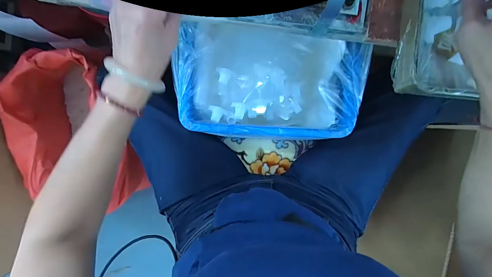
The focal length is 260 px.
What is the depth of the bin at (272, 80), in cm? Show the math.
Endpoints: (171, 69), (365, 85)
Physical span: about 42.5 cm
Apparent span = sqrt((365 - 171)^2 + (85 - 69)^2) = 195 px
Distance = focal length * physical span / apparent span = 260 * 42.5 / 195 = 56.7 cm
